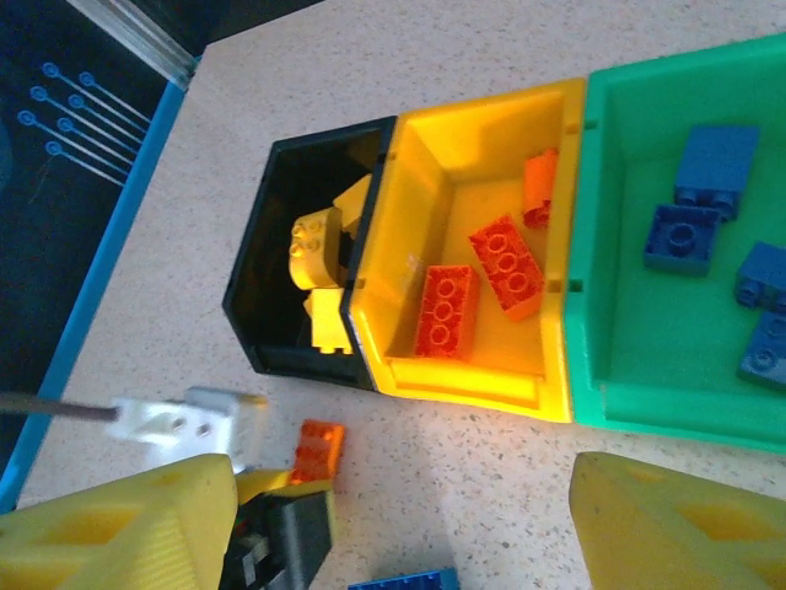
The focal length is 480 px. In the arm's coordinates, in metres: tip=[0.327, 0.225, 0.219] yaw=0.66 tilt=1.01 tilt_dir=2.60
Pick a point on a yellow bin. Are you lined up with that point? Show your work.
Yellow bin: at (467, 382)
Going straight down, the gripper lands at: (595, 508)
Gap right in the image ≈ -0.051 m
Gap up in the image ≈ 0.066 m
Image right, in the arm's axes = (cos(yaw), sin(yaw)) = (cos(0.66), sin(0.66)) = (0.790, 0.613)
Image up, in the arm's axes = (-sin(yaw), cos(yaw)) = (-0.613, 0.790)
Move = gap right × image right + gap up × image up = -0.051 × (0.790, 0.613) + 0.066 × (-0.613, 0.790) = (-0.081, 0.021) m
Target = tip + move = (0.327, 0.225) + (-0.081, 0.021) = (0.246, 0.246) m
Distance to move = √((-0.081)² + 0.021²) = 0.084 m
Lined up (within 0.02 m)? 0.084 ≥ 0.02, so no
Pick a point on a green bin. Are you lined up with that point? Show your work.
Green bin: at (614, 272)
Going straight down, the gripper lands at: (595, 508)
Gap right in the image ≈ 0.036 m
Gap up in the image ≈ 0.123 m
Image right, in the arm's axes = (cos(yaw), sin(yaw)) = (cos(0.66), sin(0.66)) = (0.790, 0.613)
Image up, in the arm's axes = (-sin(yaw), cos(yaw)) = (-0.613, 0.790)
Move = gap right × image right + gap up × image up = 0.036 × (0.790, 0.613) + 0.123 × (-0.613, 0.790) = (-0.047, 0.119) m
Target = tip + move = (0.327, 0.225) + (-0.047, 0.119) = (0.280, 0.344) m
Distance to move = √((-0.047)² + 0.119²) = 0.128 m
Lined up (within 0.02 m)? 0.128 ≥ 0.02, so no
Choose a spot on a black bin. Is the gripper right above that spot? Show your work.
Black bin: at (252, 296)
Going straight down, the gripper lands at: (595, 508)
Gap right in the image ≈ -0.209 m
Gap up in the image ≈ 0.150 m
Image right, in the arm's axes = (cos(yaw), sin(yaw)) = (cos(0.66), sin(0.66)) = (0.790, 0.613)
Image up, in the arm's axes = (-sin(yaw), cos(yaw)) = (-0.613, 0.790)
Move = gap right × image right + gap up × image up = -0.209 × (0.790, 0.613) + 0.150 × (-0.613, 0.790) = (-0.257, -0.010) m
Target = tip + move = (0.327, 0.225) + (-0.257, -0.010) = (0.070, 0.215) m
Distance to move = √((-0.257)² + (-0.010)²) = 0.257 m
Lined up (within 0.02 m)? 0.257 ≥ 0.02, so no
